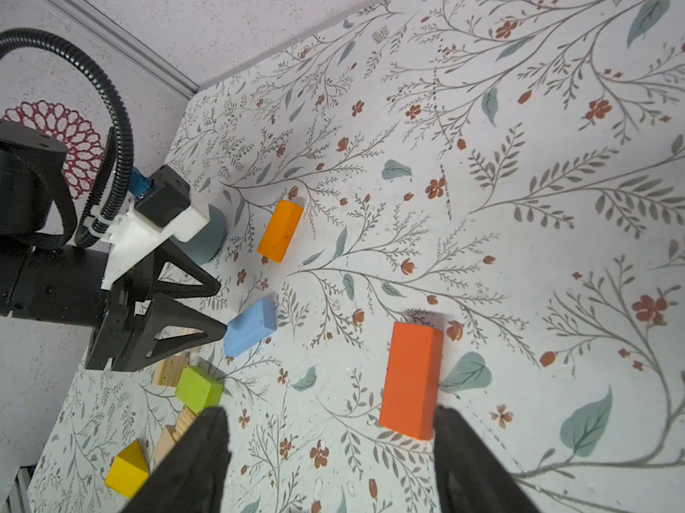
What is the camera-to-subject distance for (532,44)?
0.865 ft

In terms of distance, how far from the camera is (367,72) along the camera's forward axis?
0.38m

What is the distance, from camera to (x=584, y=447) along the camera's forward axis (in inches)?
7.32

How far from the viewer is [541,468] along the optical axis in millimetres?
194

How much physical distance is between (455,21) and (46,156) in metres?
0.34

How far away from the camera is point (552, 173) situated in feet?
0.75

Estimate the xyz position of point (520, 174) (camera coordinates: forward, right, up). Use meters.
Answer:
(0.242, 0.116, 0.052)

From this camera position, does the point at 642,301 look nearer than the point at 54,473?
Yes

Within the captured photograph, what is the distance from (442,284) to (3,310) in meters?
0.30

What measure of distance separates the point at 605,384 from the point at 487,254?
0.09m

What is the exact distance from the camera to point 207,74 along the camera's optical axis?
733 millimetres

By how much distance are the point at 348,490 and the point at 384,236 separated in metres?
0.17

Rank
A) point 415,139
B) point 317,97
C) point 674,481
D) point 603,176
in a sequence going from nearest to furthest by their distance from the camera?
point 674,481 → point 603,176 → point 415,139 → point 317,97

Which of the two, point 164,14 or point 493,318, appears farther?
point 164,14

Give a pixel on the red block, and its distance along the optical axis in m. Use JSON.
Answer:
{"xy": [411, 380], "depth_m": 0.233}

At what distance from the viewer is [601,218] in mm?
206

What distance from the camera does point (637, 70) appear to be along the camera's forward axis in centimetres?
21.5

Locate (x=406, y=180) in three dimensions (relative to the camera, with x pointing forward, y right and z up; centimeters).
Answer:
(30.1, 5.2, 6.0)
